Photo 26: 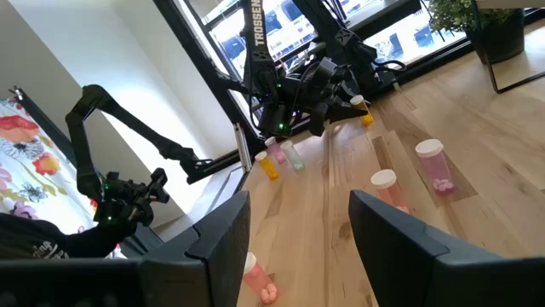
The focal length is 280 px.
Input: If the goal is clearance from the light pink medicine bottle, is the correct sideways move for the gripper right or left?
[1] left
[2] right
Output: [1] left
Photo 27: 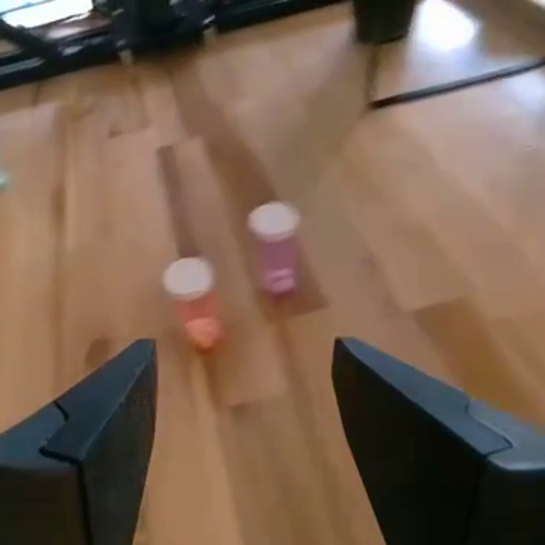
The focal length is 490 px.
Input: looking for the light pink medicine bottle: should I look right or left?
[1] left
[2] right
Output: [1] left
